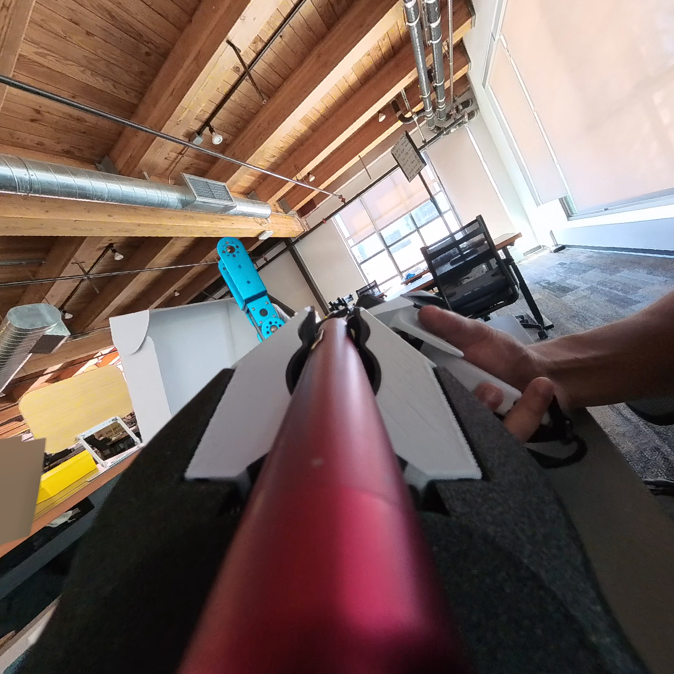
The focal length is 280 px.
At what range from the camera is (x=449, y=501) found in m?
0.058

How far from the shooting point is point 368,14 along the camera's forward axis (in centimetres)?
280.1

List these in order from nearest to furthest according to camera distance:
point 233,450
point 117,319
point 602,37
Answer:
point 233,450 < point 117,319 < point 602,37

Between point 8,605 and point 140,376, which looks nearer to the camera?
point 140,376

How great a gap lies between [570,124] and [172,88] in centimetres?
378.7

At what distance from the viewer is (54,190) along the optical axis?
221.5cm

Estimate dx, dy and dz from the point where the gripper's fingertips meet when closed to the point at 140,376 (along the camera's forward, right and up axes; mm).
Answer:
(311, -323, -80)

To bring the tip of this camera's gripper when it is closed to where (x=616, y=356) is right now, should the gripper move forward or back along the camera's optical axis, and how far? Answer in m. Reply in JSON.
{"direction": "forward", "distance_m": 0.080}

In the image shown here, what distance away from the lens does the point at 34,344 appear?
3854 millimetres

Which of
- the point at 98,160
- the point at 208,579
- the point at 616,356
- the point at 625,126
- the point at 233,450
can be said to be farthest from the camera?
the point at 98,160

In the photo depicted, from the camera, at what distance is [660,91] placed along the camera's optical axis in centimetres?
180.5

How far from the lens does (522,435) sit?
0.184 metres

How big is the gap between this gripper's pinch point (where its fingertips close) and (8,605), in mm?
2082

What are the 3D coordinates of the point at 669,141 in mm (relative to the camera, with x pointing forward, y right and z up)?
(1923, 2265, 1331)

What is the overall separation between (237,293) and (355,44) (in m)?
3.969

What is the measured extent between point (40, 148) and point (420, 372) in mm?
4015

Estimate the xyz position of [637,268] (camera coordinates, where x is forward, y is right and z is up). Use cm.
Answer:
(234.2, 248.7, 57.1)

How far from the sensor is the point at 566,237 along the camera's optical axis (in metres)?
4.135

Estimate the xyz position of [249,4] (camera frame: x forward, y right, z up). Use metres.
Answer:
(2.063, -0.637, 2.430)

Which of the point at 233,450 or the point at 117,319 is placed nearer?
the point at 233,450

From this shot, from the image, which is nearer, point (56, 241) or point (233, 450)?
point (233, 450)

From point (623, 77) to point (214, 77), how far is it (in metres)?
3.186

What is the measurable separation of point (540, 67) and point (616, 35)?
3.629 ft

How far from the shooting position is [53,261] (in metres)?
3.842

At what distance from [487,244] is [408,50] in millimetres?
3575

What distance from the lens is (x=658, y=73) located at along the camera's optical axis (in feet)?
5.799

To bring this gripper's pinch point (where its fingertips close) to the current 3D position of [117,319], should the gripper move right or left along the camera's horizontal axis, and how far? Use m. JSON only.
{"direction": "left", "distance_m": 0.348}
